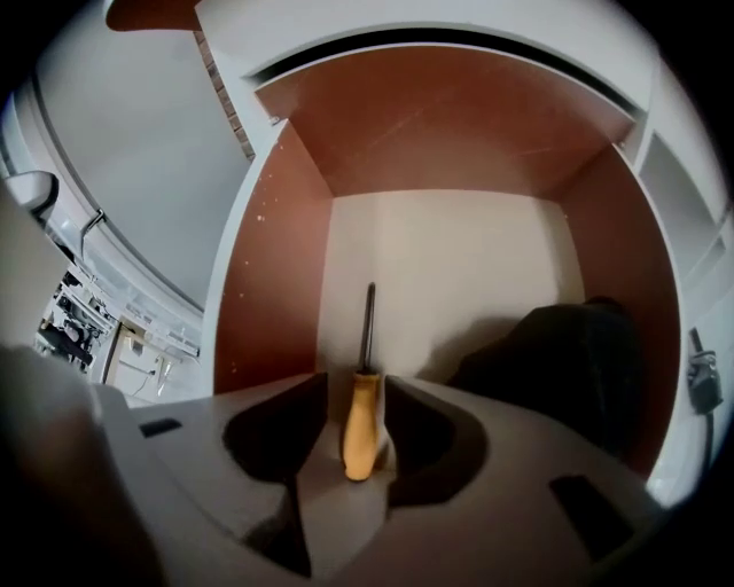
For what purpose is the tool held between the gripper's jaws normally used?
Turning screws
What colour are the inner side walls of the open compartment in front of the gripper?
Reddish-brown
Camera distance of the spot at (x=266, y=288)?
9.9 cm
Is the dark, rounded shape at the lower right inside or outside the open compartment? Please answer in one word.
Inside
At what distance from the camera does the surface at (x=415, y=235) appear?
15.8 cm
